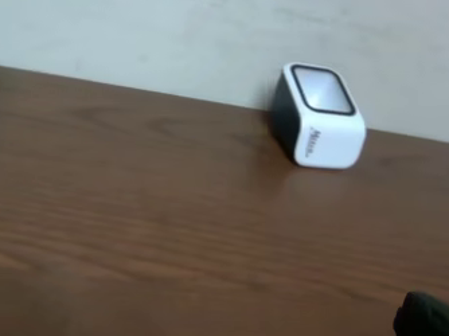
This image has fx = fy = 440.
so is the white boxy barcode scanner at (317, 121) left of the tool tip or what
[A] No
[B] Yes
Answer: A
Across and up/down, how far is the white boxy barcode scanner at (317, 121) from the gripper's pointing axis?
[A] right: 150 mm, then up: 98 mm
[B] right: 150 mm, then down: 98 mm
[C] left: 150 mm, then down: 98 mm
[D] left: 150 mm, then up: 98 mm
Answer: B
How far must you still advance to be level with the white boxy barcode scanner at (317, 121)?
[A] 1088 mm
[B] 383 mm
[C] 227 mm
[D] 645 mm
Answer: B
